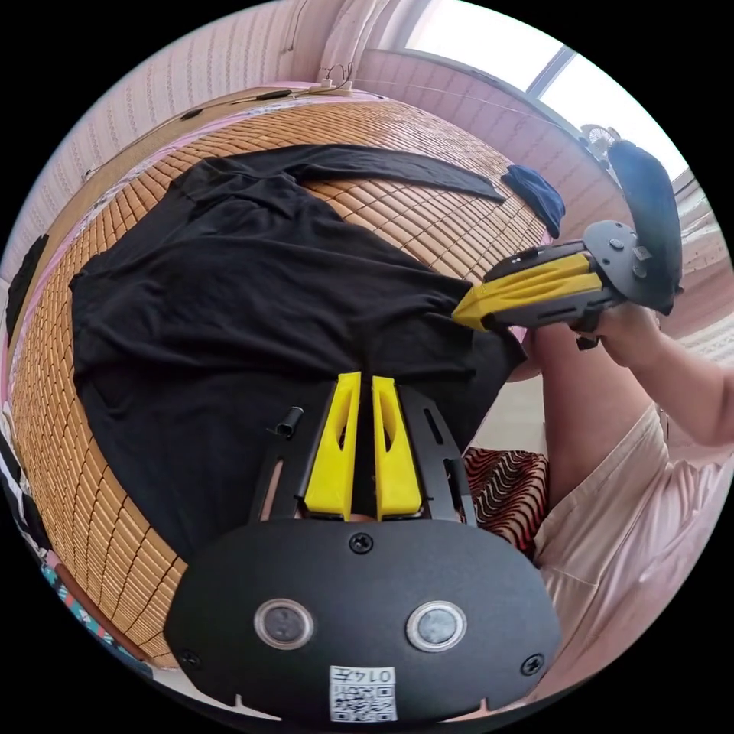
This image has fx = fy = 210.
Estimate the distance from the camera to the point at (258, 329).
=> 16.0 cm.
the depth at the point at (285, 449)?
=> 7.6 cm.
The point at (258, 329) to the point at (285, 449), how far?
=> 12.1 cm.
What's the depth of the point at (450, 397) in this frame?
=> 19.1 cm.
